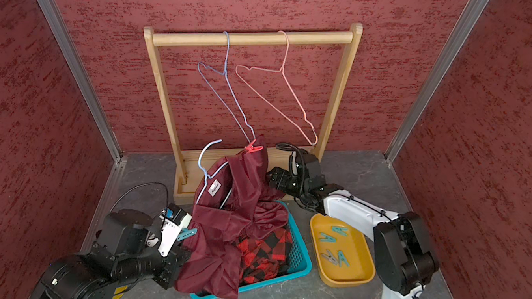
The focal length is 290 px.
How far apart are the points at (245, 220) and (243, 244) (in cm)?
9.9
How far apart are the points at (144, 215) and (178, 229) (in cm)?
8.2
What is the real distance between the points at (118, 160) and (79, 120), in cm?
29.3
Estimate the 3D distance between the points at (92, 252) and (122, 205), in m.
0.671
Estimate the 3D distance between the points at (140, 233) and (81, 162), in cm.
71.0
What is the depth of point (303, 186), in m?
0.768
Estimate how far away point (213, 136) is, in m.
1.185
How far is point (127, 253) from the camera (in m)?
0.441
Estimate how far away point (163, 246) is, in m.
0.542
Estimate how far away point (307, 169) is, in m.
0.748
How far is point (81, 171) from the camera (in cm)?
99.5
